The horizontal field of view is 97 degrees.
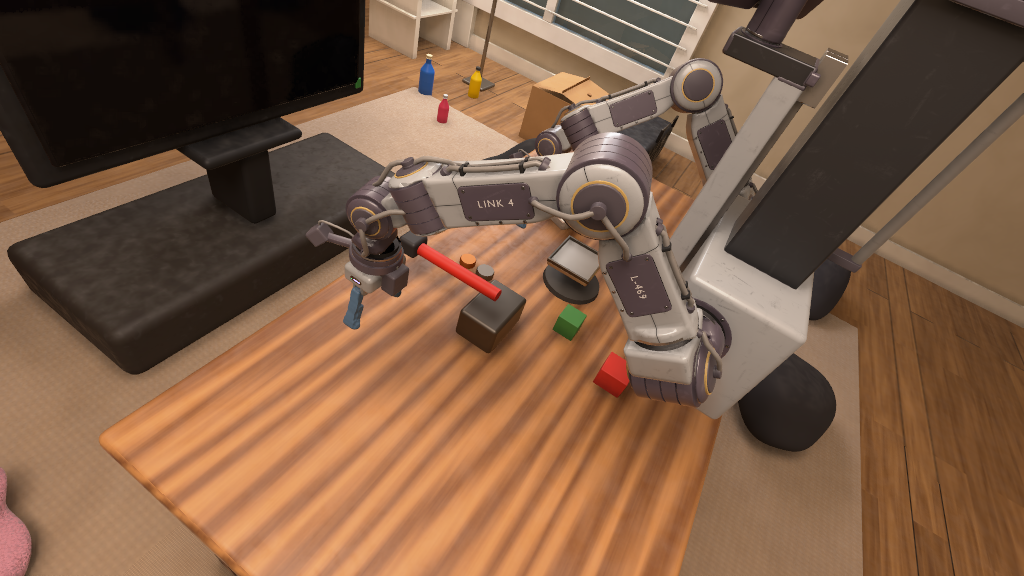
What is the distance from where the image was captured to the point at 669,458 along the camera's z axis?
88.6 centimetres

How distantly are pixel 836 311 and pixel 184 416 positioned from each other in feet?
10.343

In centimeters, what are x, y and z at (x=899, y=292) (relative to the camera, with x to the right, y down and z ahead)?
(258.6, 3.0, 306.5)

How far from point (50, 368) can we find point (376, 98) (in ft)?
7.683

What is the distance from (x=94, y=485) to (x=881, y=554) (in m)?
2.559

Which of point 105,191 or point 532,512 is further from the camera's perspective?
point 105,191

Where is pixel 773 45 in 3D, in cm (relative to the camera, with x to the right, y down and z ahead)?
(30.1, -27.9, 52.8)

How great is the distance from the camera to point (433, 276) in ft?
3.485

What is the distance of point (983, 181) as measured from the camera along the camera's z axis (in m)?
2.886

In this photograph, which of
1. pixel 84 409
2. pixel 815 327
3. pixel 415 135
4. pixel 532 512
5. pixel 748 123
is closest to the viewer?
pixel 748 123

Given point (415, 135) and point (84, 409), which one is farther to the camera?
point (415, 135)

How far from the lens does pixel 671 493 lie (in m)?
0.836

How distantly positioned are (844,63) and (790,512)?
1.736 meters

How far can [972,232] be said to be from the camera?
9.992 ft

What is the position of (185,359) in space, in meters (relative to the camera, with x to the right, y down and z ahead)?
(-1.081, 0.237, 1.521)

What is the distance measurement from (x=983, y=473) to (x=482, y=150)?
3035 mm

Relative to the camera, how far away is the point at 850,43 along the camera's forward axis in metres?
2.868

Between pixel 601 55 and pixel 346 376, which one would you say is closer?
pixel 346 376

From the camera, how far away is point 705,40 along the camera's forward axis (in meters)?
3.249

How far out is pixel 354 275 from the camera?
0.601 m

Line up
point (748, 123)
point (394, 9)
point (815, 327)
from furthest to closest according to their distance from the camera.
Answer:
point (394, 9), point (815, 327), point (748, 123)

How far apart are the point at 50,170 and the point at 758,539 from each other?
236.9cm

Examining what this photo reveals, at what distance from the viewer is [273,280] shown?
5.700 feet
